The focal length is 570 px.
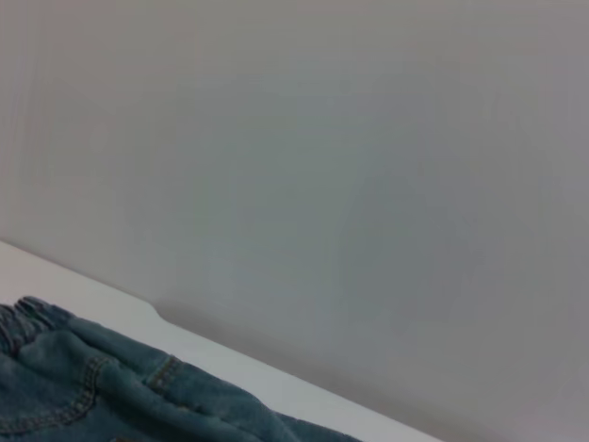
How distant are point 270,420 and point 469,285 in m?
0.180

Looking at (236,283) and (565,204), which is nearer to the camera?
(565,204)

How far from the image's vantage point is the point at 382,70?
0.434m

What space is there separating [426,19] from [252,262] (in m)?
0.246

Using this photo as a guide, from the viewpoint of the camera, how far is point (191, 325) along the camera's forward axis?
55.0cm

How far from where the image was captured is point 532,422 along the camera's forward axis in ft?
1.351

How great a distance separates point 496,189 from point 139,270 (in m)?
0.352

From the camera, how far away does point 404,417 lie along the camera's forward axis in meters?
0.458

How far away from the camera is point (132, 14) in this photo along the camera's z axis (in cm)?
54.0

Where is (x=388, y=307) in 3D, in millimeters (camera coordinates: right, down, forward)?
(75, 69, 455)

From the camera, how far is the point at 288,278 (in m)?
0.495

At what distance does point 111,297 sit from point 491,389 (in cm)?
36.5

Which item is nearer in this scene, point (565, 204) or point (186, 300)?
point (565, 204)

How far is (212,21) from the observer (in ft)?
1.637

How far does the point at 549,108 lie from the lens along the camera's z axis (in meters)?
0.383

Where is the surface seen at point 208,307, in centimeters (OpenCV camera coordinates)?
(-8.1, 8.2, 53.9)

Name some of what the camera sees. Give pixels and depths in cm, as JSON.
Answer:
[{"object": "shorts", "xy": [108, 390], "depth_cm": 36.1}]

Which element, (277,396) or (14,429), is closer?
(14,429)
